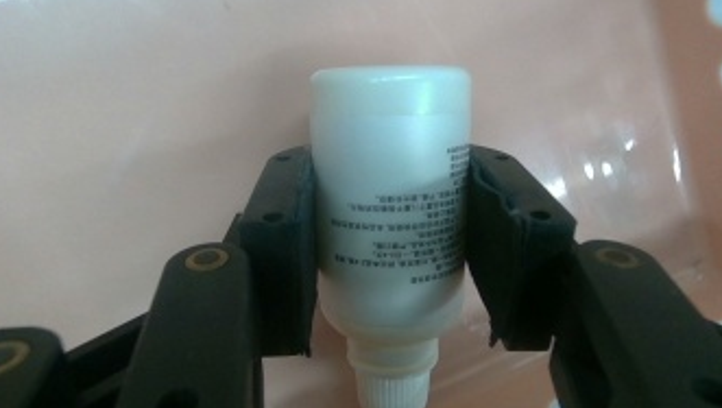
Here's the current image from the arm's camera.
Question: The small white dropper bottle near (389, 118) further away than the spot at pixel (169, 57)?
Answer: No

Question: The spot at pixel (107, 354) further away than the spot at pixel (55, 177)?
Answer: No

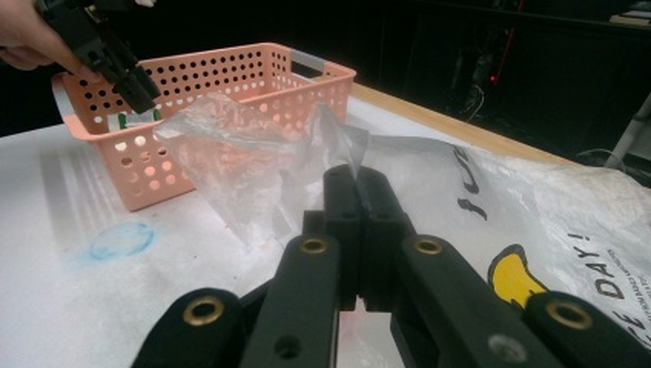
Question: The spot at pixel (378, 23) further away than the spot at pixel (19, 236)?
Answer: Yes

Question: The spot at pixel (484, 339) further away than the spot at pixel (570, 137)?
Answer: No

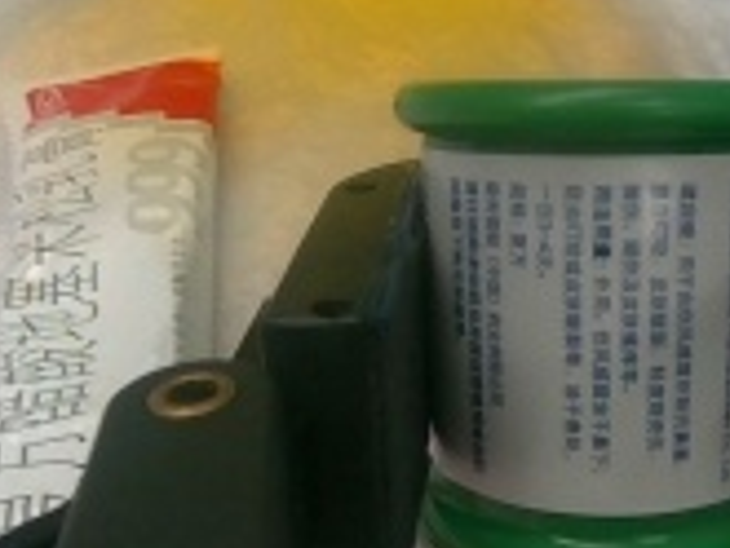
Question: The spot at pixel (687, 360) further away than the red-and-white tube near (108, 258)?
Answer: No

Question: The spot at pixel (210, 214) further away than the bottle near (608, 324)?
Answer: Yes

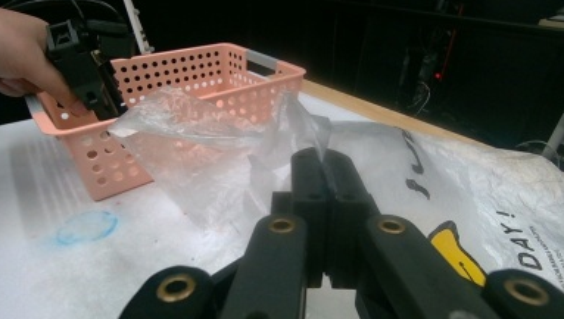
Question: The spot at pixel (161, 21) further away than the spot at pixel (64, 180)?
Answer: Yes

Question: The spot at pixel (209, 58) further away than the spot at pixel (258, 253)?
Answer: Yes

